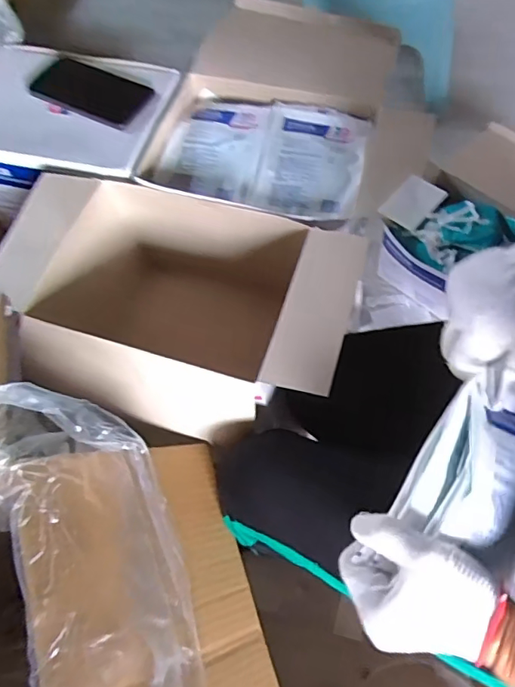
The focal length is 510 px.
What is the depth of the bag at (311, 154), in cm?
65.2
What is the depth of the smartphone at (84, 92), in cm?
66.2
